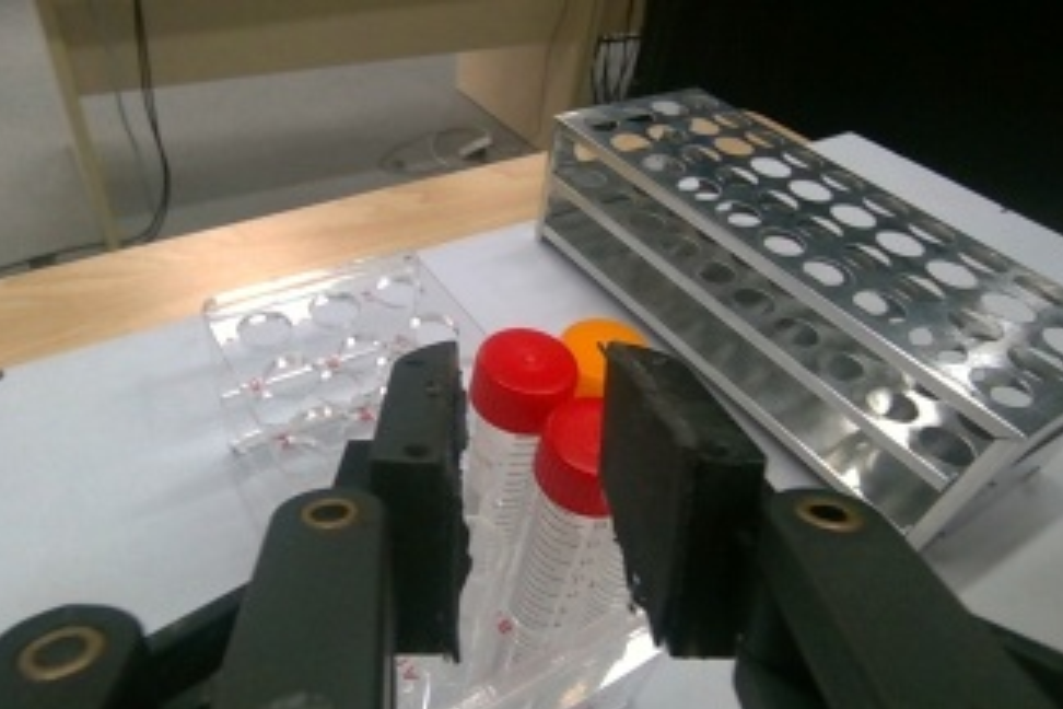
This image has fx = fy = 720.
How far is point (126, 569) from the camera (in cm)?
24.1
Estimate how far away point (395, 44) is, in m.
1.510
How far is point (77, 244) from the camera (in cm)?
155.7
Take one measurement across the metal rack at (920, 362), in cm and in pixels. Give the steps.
True size ≈ 24.5 cm
Opposite edges: (548, 172), (1052, 449)
Size in the image = √((1052 - 548)² + (449 - 172)²) = 575 px
